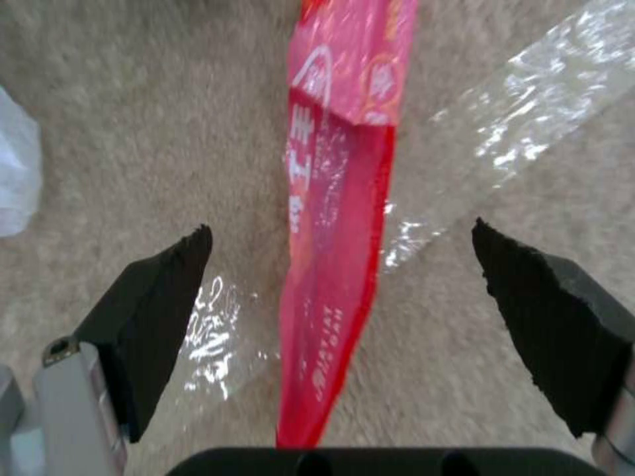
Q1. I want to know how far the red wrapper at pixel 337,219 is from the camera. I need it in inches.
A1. 5.1 inches

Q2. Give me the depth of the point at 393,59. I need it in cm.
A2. 12.2 centimeters

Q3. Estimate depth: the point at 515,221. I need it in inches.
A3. 6.3 inches

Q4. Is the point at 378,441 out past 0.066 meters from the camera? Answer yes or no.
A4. Yes

